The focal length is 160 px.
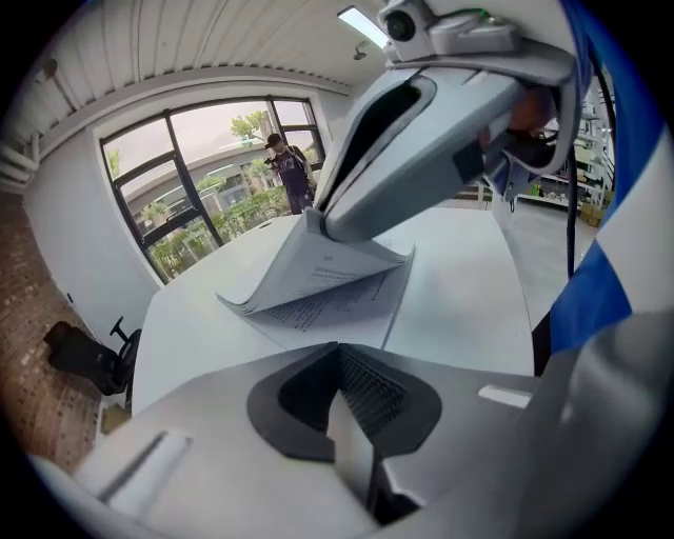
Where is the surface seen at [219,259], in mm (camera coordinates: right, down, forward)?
(-350, -19, 422)

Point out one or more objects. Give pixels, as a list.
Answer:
- flat page [347,305]

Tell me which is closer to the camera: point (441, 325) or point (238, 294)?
point (441, 325)

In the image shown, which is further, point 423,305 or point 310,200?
point 310,200

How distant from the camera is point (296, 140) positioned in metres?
2.516

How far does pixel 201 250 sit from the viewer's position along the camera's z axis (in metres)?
1.802

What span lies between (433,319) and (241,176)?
2825 millimetres

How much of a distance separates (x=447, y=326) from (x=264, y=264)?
0.286 meters

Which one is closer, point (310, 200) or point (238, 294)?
point (238, 294)

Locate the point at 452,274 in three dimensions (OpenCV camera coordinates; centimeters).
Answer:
(12.2, 0.9, 14.3)

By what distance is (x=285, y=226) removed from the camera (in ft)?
1.533

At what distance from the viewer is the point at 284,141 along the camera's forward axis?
2.304 metres

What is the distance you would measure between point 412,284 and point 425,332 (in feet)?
0.179

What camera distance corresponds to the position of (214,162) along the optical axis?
5.509 ft

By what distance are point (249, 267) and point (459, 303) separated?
33.5 cm

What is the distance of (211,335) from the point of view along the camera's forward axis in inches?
6.37

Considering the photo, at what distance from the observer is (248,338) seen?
0.147 m

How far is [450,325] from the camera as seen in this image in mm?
104
